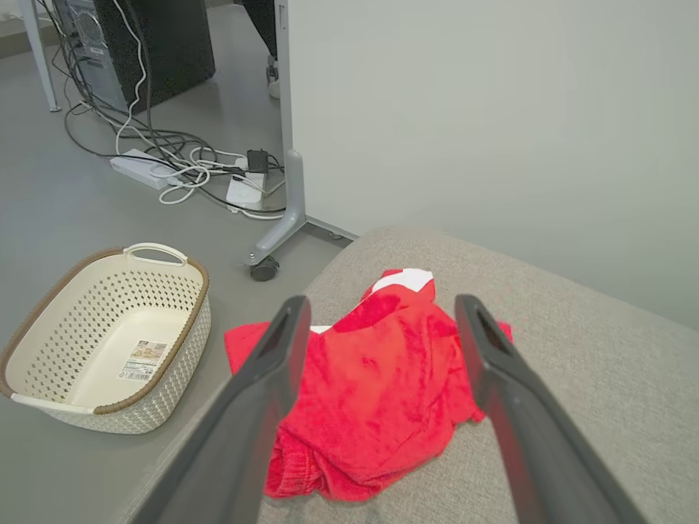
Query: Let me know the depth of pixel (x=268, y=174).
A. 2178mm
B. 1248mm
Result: B.
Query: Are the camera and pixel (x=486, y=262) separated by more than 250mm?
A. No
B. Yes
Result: B.
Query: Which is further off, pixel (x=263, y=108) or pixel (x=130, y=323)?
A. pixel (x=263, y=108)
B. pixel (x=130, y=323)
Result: A.
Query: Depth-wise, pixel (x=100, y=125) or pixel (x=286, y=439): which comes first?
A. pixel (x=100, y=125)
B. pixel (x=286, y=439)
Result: B.
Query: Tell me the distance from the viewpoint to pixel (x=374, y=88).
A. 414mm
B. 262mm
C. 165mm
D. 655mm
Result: D.
